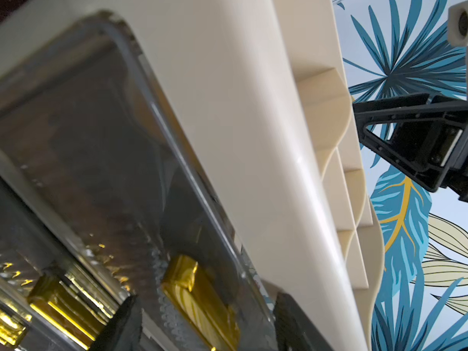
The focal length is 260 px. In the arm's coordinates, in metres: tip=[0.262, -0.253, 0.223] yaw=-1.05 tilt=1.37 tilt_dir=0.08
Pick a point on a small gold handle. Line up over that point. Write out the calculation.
Small gold handle: pixel (189, 290)
Where the gripper would land: (189, 306)
Gap right in the image: about -0.006 m
Gap up in the image: about 0.005 m
Image right, in the arm's axes = (cos(yaw), sin(yaw)) = (cos(-1.05), sin(-1.05)) = (0.498, -0.867)
Image up, in the arm's axes = (-sin(yaw), cos(yaw)) = (0.867, 0.498)
Move = gap right * image right + gap up * image up = -0.006 * (0.498, -0.867) + 0.005 * (0.867, 0.498) = (0.001, 0.008) m
Goal = tip + move = (0.262, -0.253) + (0.001, 0.008) = (0.263, -0.245) m
Length of the move = sqrt(0.001^2 + 0.008^2) = 0.008 m
Lined up already (within 0.02 m)? 0.008 < 0.02, so yes
